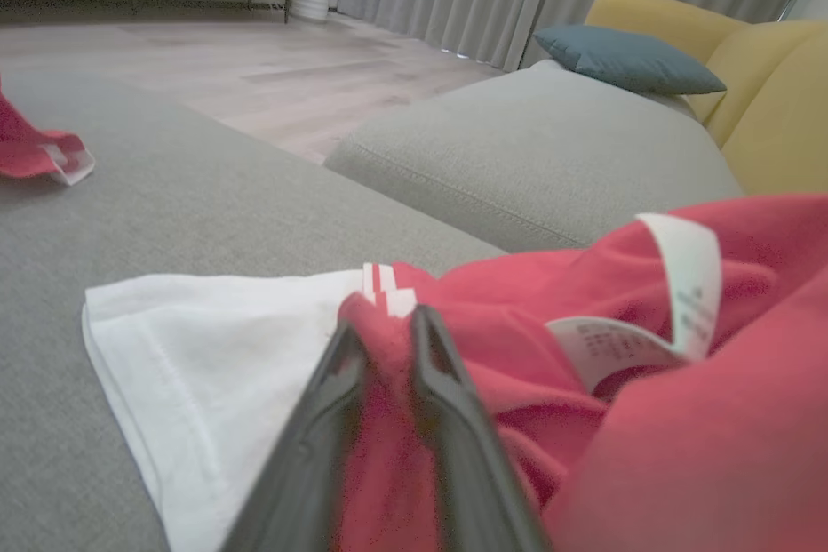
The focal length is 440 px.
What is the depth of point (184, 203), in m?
0.242
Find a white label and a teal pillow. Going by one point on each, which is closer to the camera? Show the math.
White label: pixel (610, 346), depth: about 9.3 cm
Teal pillow: pixel (626, 60), depth: about 127.8 cm
Compare the depths: 9.3 < 127.8
Closer to the camera: white label
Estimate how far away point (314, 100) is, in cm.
168.9
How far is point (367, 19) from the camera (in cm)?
364.2
